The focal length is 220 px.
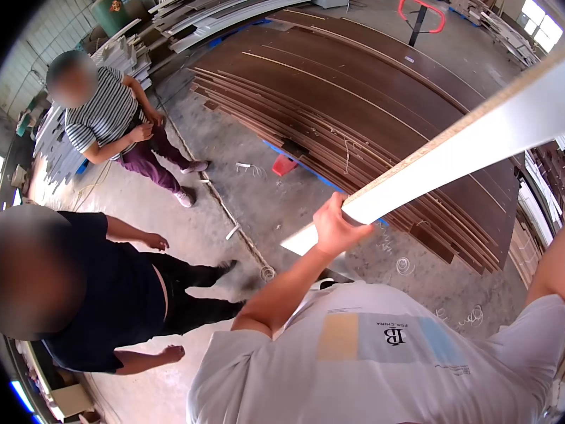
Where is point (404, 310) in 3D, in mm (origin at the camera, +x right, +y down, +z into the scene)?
(187, 154, 273)

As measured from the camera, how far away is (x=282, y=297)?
16.63 inches

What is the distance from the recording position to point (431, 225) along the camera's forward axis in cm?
78.0

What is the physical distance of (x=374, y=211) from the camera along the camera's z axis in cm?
34.9

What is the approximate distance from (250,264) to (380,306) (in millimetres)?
1317

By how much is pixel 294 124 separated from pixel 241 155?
1001mm

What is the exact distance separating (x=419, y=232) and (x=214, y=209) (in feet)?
4.695

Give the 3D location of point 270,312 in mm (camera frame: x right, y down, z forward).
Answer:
(-27, 206, 415)

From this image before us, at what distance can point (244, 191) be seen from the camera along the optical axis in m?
1.702

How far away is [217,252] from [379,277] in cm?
122.9

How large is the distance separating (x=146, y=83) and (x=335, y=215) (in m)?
2.565

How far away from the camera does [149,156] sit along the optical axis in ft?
3.638

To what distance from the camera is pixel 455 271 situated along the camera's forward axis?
1.356 meters

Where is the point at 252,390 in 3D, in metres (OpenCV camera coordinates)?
(-0.038, 0.195, 0.177)

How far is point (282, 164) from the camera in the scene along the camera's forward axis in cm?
161.5

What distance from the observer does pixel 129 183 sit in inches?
71.28

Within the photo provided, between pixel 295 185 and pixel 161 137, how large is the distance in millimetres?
1041

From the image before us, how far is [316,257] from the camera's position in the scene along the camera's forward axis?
43.6 centimetres
